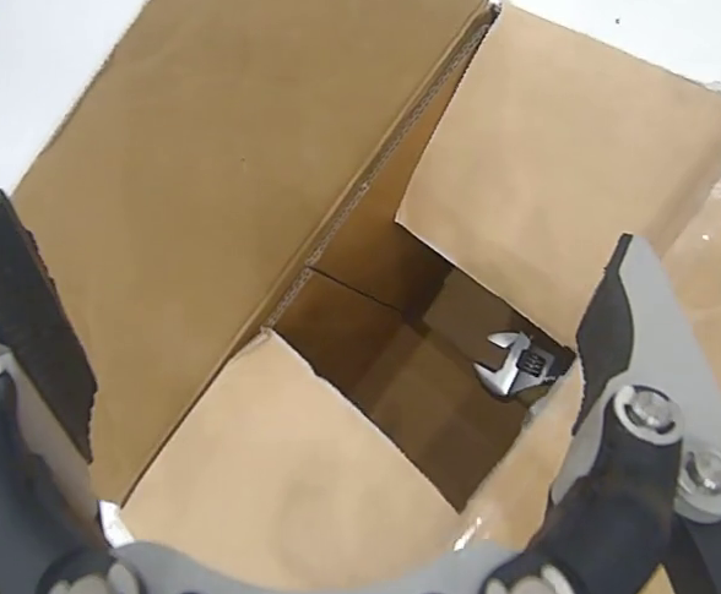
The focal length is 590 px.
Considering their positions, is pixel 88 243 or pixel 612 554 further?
pixel 88 243

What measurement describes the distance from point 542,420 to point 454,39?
6.66 inches

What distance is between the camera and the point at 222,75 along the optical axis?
22.8cm

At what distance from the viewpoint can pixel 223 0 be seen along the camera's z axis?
21.6 cm

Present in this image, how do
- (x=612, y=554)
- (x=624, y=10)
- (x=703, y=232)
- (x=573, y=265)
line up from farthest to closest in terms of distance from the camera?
(x=624, y=10) > (x=573, y=265) > (x=703, y=232) > (x=612, y=554)

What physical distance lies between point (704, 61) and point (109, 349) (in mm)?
404

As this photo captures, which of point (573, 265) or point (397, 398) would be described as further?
point (397, 398)

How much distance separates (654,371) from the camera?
96mm

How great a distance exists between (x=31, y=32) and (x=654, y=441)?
2.075 m

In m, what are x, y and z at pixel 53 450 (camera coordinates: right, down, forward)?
(-0.046, 0.023, 0.088)

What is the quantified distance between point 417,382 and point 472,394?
37 mm

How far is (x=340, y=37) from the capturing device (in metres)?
0.241

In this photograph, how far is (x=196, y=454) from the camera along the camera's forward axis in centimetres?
27.6

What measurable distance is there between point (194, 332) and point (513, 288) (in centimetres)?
14.7

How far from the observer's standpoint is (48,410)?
3.60 inches

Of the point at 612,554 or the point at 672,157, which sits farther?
the point at 672,157

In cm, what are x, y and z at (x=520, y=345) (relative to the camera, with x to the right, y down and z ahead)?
(9.9, 2.9, 37.7)

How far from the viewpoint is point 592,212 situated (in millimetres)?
251

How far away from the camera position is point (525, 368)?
37.3cm

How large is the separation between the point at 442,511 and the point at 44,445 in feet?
0.566

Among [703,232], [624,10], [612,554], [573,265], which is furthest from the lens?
[624,10]

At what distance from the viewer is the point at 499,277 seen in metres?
0.278

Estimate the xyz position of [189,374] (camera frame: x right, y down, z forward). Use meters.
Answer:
(-0.080, 0.036, 0.277)
